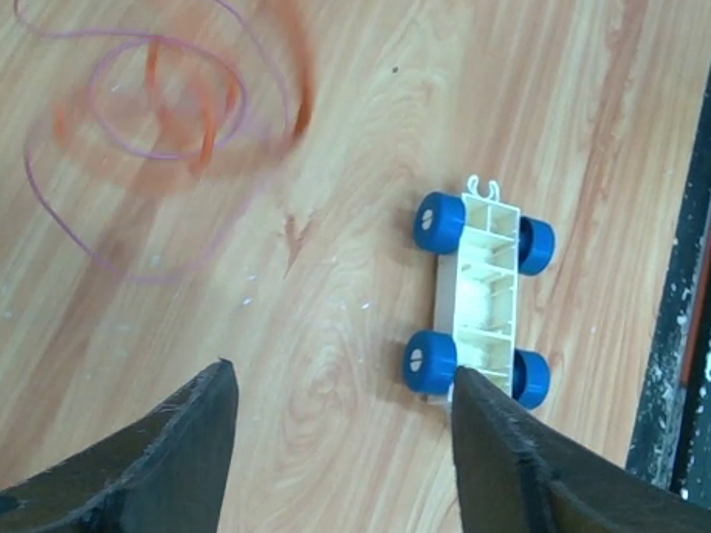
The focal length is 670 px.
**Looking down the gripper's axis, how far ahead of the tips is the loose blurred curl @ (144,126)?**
6.0 inches.

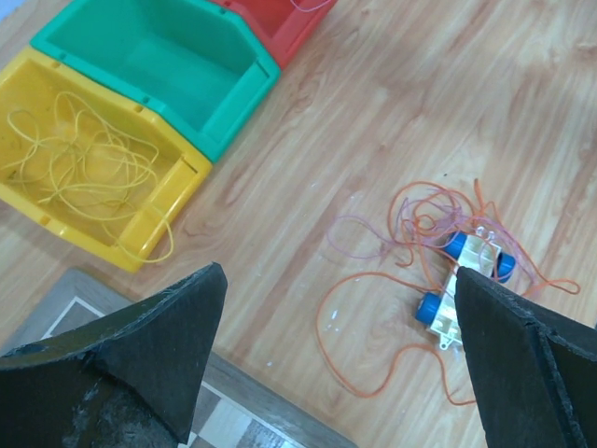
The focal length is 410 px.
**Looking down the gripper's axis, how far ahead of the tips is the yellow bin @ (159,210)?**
5.5 inches.

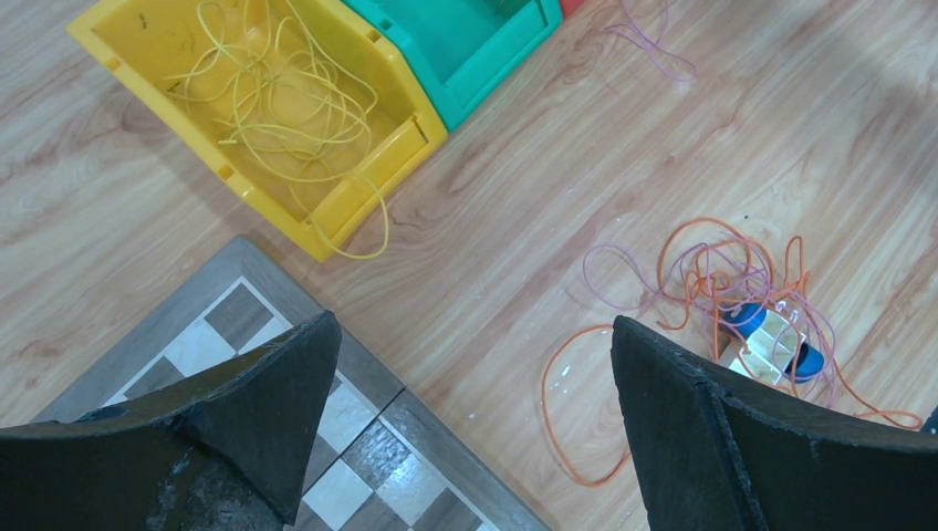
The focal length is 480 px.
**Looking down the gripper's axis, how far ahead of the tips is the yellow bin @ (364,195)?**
5.7 inches.

